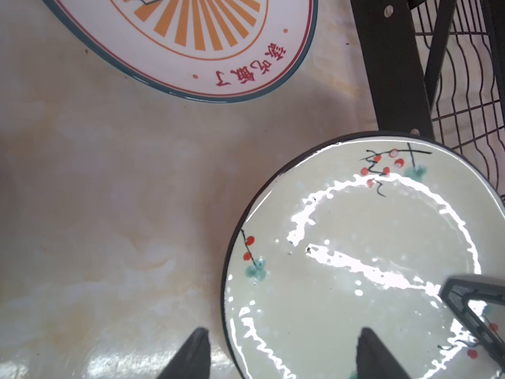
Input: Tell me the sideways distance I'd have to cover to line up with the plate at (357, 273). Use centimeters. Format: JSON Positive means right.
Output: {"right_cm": 5.3}
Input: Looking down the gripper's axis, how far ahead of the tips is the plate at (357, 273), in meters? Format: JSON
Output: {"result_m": 0.079}
